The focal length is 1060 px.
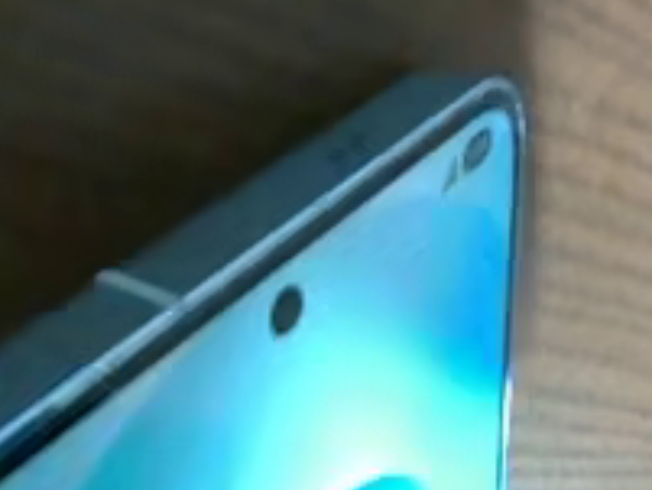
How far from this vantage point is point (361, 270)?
0.267 feet

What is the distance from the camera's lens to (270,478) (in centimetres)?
7.9

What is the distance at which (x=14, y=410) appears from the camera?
6.3 cm

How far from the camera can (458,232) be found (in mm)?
91

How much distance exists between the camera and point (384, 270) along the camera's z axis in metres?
0.08

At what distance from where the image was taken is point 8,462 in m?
0.06

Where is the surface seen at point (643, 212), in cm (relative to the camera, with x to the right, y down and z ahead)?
(3.7, -0.4, 12.2)

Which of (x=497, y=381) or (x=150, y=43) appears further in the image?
(x=497, y=381)

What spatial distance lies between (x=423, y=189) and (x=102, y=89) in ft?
0.09

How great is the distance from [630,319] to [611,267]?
0.035 ft

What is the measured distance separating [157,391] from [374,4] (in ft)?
0.12

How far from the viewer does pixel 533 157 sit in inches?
4.19

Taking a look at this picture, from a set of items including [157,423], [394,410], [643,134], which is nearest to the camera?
[157,423]

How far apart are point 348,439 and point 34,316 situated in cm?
2.7

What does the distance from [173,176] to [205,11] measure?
13 millimetres

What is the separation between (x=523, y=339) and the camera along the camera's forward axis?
118mm

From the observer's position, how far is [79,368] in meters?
0.07

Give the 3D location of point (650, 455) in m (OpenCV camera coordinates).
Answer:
(0.046, 0.030, 0.147)

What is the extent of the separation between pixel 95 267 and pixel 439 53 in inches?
1.39

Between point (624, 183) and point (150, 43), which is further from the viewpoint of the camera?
point (624, 183)

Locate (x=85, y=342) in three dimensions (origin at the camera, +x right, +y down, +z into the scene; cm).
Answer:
(-1.5, 0.6, 6.8)

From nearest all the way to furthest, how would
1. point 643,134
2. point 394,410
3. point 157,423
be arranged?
point 157,423 < point 394,410 < point 643,134
